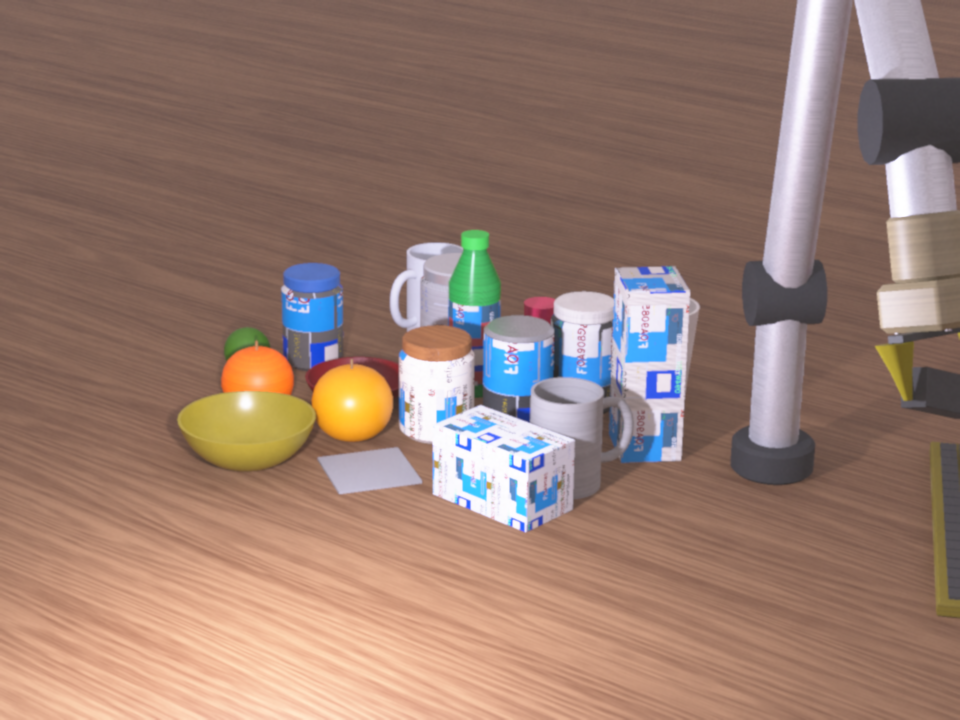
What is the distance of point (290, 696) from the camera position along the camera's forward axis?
164.4cm

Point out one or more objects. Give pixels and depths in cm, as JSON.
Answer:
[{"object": "box", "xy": [649, 361], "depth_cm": 203.6}, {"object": "can", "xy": [515, 362], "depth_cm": 210.4}]

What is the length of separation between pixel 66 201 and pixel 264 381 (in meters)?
0.86

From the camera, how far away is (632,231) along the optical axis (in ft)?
9.14

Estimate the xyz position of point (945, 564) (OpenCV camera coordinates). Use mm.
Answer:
(424, 186, 1844)

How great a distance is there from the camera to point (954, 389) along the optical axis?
5.013 feet

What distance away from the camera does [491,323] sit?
7.006 ft

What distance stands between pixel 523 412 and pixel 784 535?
334 millimetres

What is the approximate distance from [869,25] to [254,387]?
32.81 inches

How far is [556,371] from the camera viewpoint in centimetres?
217.5

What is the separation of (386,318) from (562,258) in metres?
0.32

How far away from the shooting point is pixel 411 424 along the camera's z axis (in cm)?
211.0

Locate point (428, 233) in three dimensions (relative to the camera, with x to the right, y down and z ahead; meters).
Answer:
(-0.070, -0.173, 2.768)

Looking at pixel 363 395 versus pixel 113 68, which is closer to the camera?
pixel 363 395

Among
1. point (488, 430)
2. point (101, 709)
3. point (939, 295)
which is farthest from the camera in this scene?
point (488, 430)

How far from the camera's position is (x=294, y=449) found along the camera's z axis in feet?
6.67

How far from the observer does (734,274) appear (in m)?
2.62

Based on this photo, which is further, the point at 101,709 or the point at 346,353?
the point at 346,353
